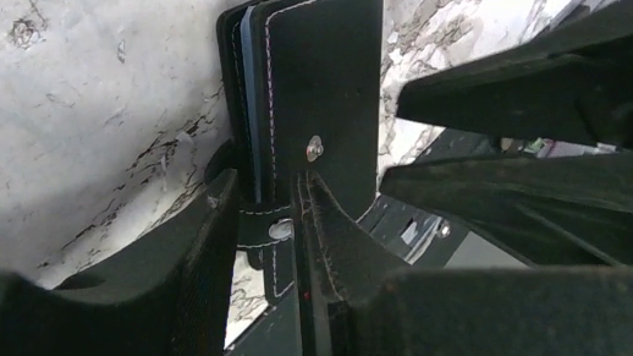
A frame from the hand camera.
Query: gap between jaw tips and the card holder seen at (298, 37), in mm?
Result: 44 mm.
